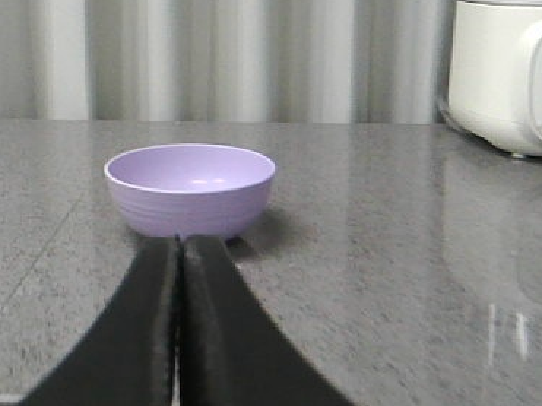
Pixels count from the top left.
State the lateral offset of the lavender bowl with respect to the gripper tips. Report lengths in cm.
0.6 centimetres to the right.
How far must you still advance to be level with the lavender bowl (cm)?
33.9 centimetres.
